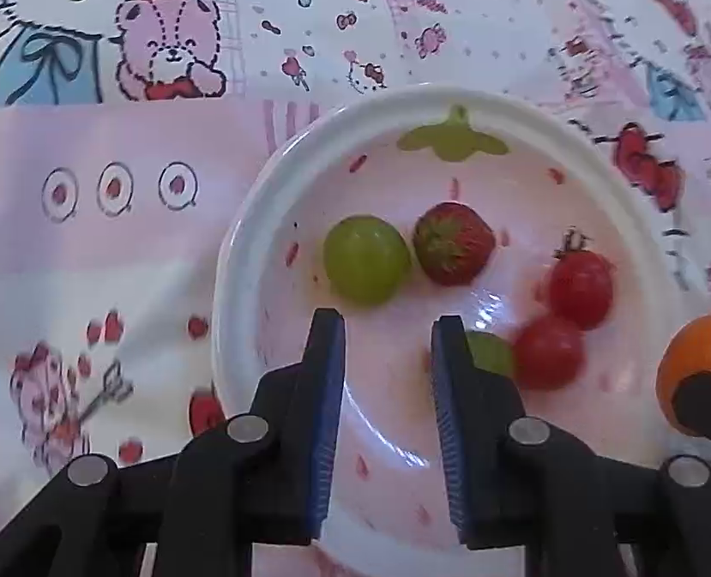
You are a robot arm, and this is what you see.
What distance is point (306,481) from the camera at? Measure in millimeters.

about 78 mm

What distance is point (641,246) from the camera at? Measure in millimeters.

about 218 mm

What distance is point (319,33) from the camera at? Measure in millimeters.

about 205 mm

What distance is point (472,241) from the camera at? Measure in millimeters.

about 192 mm

What distance is point (656,207) from the camera at? Measure in millimeters.

about 233 mm

What distance is point (599,338) from the camera at? Measure in millimeters.

about 221 mm

Checking: how far is point (497,553) from my camera right now? Measure in millimeters.

about 173 mm

need distance point (599,338) to point (656,207)
Measure in millimeters.

about 75 mm

